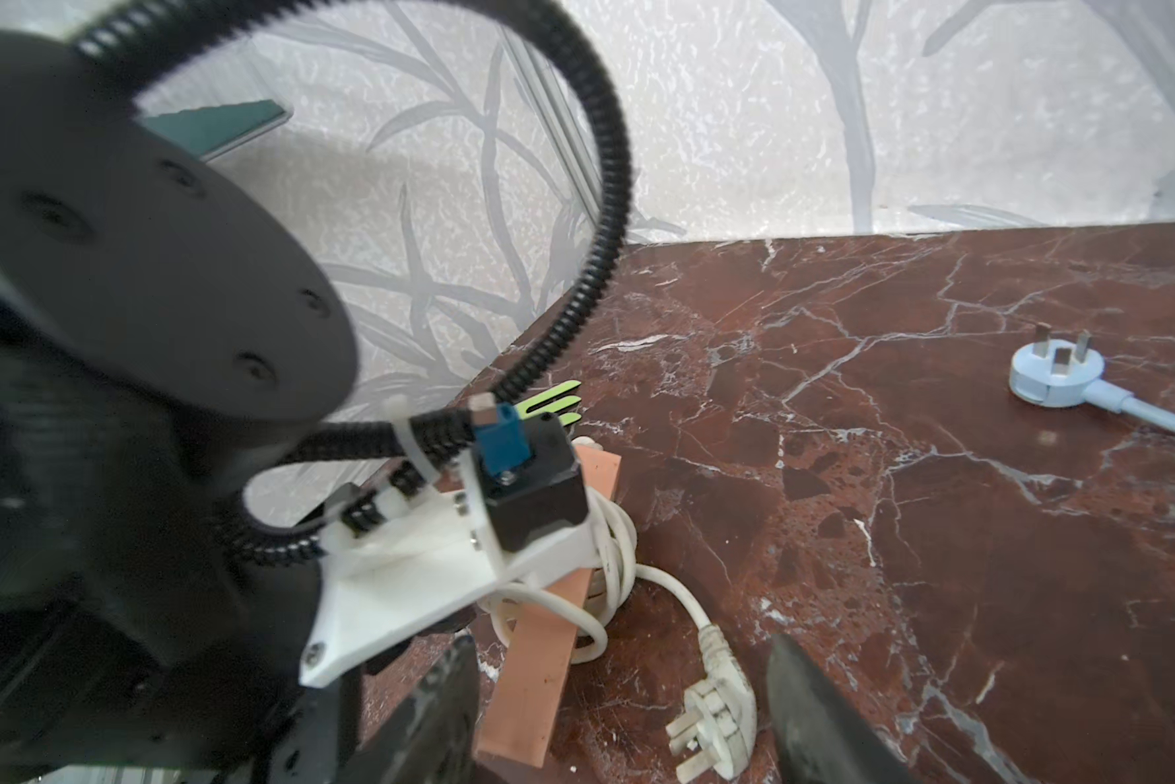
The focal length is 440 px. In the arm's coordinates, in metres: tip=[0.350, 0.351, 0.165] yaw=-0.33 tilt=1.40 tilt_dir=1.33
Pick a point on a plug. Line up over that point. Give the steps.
Plug: pixel (712, 712)
Going straight down, the gripper lands: below the picture
Gap right in the picture ≈ -0.017 m
Gap up in the picture ≈ 0.031 m
Picture right, in the arm's axes = (cos(yaw), sin(yaw)) = (cos(-0.33), sin(-0.33)) = (0.946, -0.324)
Picture up, in the arm's axes = (-sin(yaw), cos(yaw)) = (0.324, 0.946)
Move = gap right * picture right + gap up * picture up = -0.017 * (0.946, -0.324) + 0.031 * (0.324, 0.946) = (-0.006, 0.035) m
Target = tip + move = (0.350, 0.351) + (-0.006, 0.035) = (0.344, 0.386) m
Length of the move = sqrt((-0.006)^2 + 0.035^2) = 0.036 m
Lined up to begin with (within 0.02 m)? 0.036 >= 0.02, so no
